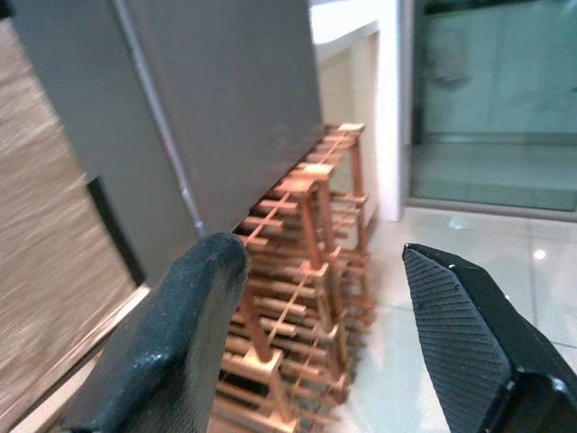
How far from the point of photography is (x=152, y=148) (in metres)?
0.38

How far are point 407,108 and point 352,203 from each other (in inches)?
21.05

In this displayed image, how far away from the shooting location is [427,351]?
9.0 cm

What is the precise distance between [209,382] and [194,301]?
0.75 inches

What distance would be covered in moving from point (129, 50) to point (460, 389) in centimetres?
36.9

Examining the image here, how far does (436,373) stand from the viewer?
0.09 m

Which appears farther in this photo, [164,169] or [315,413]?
[315,413]

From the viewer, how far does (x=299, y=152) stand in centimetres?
65.3

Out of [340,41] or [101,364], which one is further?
[340,41]

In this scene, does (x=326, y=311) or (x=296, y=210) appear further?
(x=326, y=311)

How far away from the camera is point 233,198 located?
496 millimetres

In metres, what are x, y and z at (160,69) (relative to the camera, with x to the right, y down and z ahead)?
(-0.128, -0.145, 0.360)

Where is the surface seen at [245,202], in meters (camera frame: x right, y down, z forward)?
(-0.064, -0.020, 0.525)

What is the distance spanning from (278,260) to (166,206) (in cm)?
34.6

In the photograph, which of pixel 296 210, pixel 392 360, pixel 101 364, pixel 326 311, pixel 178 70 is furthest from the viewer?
pixel 392 360

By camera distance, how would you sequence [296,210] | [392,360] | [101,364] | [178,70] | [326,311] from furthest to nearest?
1. [392,360]
2. [326,311]
3. [296,210]
4. [178,70]
5. [101,364]

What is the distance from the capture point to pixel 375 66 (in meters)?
1.11

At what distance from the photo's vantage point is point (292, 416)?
65.0 cm

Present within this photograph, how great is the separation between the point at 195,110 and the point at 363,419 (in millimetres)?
782

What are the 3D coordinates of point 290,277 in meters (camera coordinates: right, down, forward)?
(0.000, 0.117, 0.705)

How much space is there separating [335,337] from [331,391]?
0.486 ft

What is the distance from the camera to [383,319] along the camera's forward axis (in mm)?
1030

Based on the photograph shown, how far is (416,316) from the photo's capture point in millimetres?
98
